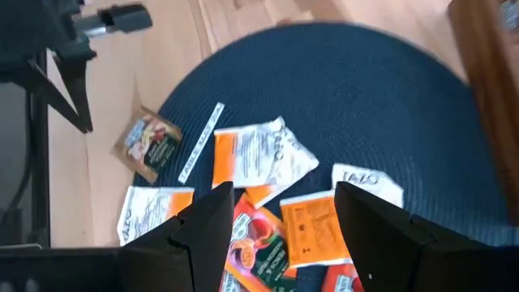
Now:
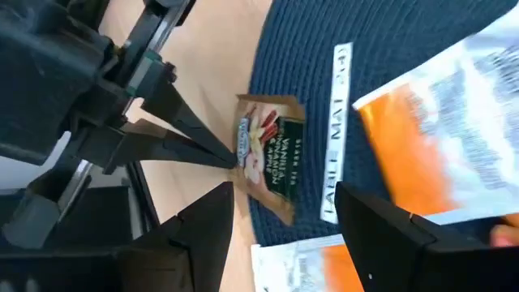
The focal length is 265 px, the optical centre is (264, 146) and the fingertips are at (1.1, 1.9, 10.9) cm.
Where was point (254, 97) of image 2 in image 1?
[153, 113]
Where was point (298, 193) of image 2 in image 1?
[163, 170]
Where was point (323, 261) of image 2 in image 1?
[171, 198]
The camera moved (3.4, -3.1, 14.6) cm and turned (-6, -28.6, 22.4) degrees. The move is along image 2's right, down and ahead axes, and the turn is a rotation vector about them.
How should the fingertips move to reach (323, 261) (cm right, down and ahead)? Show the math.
In image 1: (171, 198)
Lens distortion: small
Without the rotation = (171, 198) rotated by (6, 28.6, -22.4) degrees = (325, 173)
Shift in y = 173 - 261 = -88 px
Pixels from centre = 173 - 146 = 27 px
Depth = (focal length * move down - pixels from centre * move ahead) / shift = (265 * (-3.1) - 27 * 14.6) / (-88) = (-821.5 - 394.2) / (-88) = -1215.7 / (-88) = 13.8 cm
Right of the camera = (x - centre x) * depth / focal length = (323 - 264) * 13.8 / 265 = 3.1 cm
Down from the camera = (y - centre y) * depth / focal length = (261 - 146) * 13.8 / 265 = 6.0 cm
Offset = (right, down, depth) - fingertips = (3.1, 6.0, 13.8) - (1.1, 1.9, 10.9) = (2.0, 4.1, 2.9) cm
Between the fingers? no
